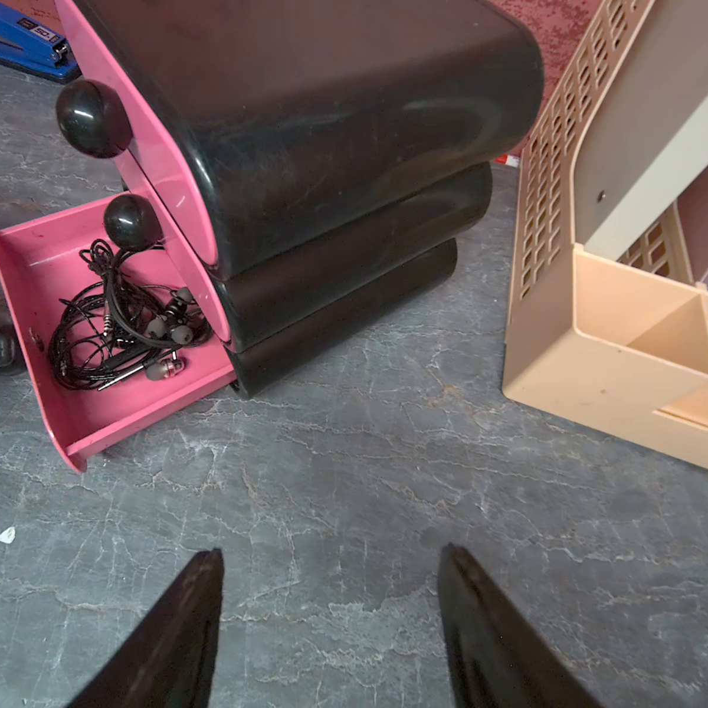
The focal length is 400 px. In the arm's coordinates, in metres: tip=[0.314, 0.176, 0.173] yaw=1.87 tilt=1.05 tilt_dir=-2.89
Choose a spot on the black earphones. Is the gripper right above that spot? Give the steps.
Black earphones: pixel (122, 331)
Where the gripper would land: (306, 605)
Offset right in the image ~ -0.132 m
Offset up in the image ~ 0.146 m
Image right, in the arm's axes = (cos(yaw), sin(yaw)) = (cos(1.87), sin(1.87)) = (-0.295, 0.956)
Image up, in the arm's axes = (-sin(yaw), cos(yaw)) = (-0.956, -0.295)
Move = offset right * image right + offset up * image up = -0.132 * (-0.295, 0.956) + 0.146 * (-0.956, -0.295) = (-0.101, -0.169) m
Goal = tip + move = (0.314, 0.176) + (-0.101, -0.169) = (0.213, 0.007) m
Distance to move = sqrt((-0.101)**2 + (-0.169)**2) = 0.197 m
Lined up (within 0.02 m)? 0.197 >= 0.02, so no
